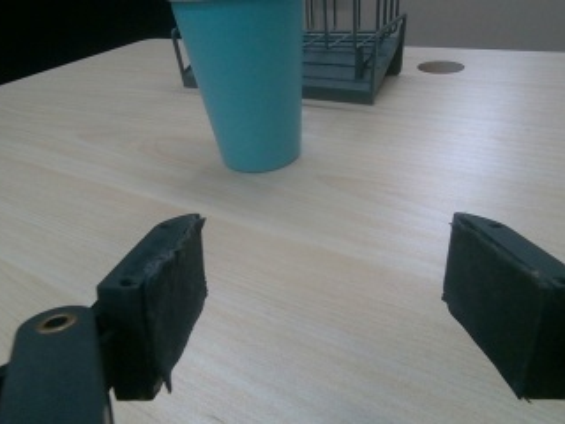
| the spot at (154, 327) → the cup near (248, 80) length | 18.8 centimeters |
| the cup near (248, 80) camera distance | 22.9 centimeters |
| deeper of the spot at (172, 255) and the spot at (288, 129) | the spot at (288, 129) |
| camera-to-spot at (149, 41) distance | 68.8 centimeters |
